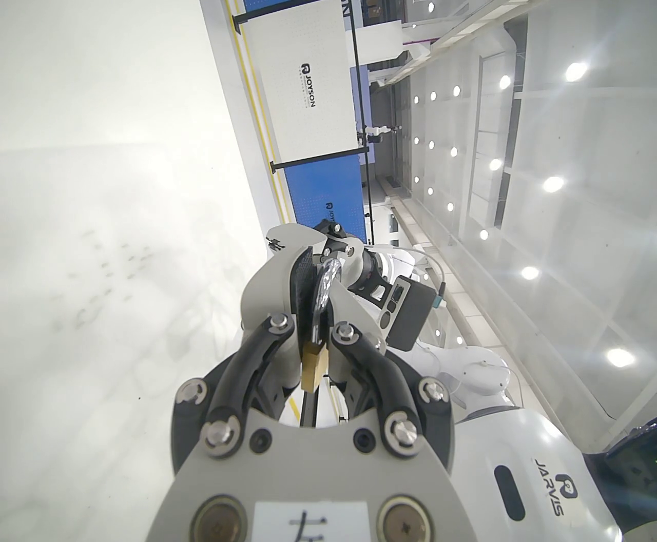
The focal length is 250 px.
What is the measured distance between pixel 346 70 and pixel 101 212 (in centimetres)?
288.0

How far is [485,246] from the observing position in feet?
23.95

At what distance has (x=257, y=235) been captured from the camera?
0.64 m

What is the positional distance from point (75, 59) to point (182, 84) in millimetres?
188

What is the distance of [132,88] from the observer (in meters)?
0.26

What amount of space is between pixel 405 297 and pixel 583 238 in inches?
288.27

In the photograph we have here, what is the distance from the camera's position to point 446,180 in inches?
327.26

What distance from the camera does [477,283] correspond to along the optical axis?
7.41 m

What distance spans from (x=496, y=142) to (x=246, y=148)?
7.58 meters

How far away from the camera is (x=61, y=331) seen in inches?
6.99

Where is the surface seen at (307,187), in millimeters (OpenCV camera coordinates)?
(-144, -1026, 3023)

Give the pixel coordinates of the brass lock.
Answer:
[314,368]

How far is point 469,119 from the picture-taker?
23.770 feet

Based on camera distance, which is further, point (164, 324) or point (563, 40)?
point (563, 40)

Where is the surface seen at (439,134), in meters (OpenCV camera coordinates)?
(4.170, -4.737, 8.308)

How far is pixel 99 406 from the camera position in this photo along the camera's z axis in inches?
7.98

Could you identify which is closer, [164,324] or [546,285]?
[164,324]

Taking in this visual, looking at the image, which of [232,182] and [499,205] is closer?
[232,182]
